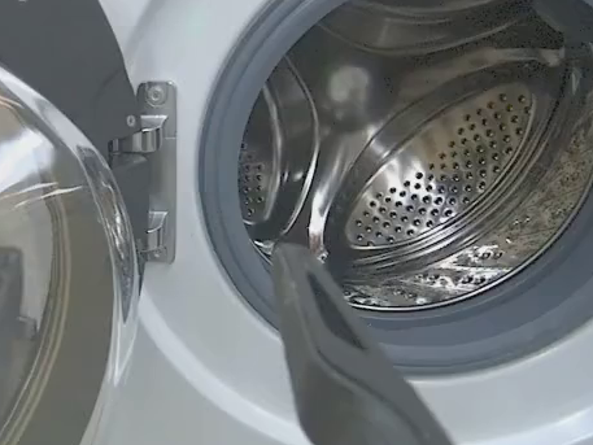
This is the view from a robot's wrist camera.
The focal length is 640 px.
**Question:** Which of the point at (204, 401) and the point at (296, 92) is the camera farther from?
**Answer:** the point at (296, 92)

**Question:** Camera distance of the point at (310, 114)?
**Answer:** 33.1in

**Question:** Estimate the camera's range to the point at (196, 411).
**Answer:** 20.6in

